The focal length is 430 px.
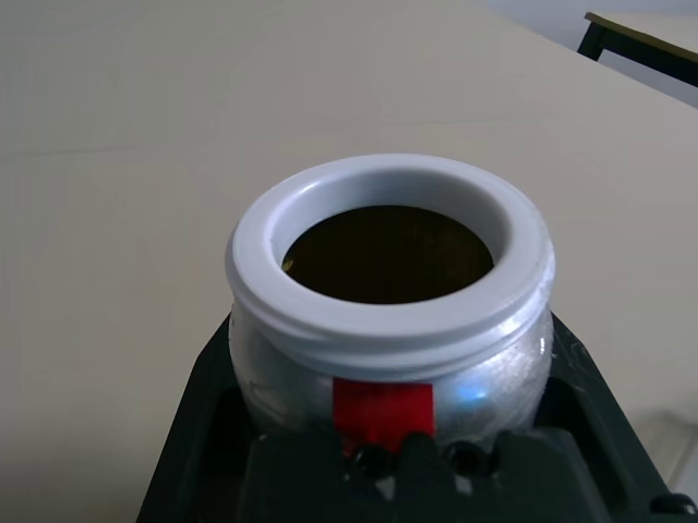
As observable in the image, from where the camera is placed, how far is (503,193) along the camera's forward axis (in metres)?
0.08

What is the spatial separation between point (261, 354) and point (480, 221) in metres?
0.05

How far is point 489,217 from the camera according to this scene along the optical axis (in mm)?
82

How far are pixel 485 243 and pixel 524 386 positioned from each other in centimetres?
2.7

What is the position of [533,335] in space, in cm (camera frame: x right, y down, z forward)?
(3.2, 1.2, 7.3)

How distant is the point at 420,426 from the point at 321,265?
4.5 cm

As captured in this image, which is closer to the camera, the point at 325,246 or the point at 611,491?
the point at 611,491

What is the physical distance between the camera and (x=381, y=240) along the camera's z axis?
0.10m

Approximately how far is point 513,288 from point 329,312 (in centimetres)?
2.9

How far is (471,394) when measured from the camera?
6.8cm

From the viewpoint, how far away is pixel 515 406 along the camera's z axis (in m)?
0.07

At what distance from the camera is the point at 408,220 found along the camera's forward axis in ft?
0.31

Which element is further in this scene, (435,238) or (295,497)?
(435,238)

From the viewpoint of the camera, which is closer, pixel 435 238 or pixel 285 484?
pixel 285 484

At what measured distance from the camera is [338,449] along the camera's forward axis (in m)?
0.06

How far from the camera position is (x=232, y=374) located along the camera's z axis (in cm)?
8.3

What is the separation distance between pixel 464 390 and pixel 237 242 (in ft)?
0.15

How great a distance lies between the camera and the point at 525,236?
0.244 ft

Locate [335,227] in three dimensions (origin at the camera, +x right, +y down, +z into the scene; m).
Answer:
(-0.003, -0.008, 0.095)

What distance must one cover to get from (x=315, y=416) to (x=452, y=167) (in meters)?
0.06

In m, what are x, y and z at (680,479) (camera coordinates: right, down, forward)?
(0.161, 0.106, 0.208)
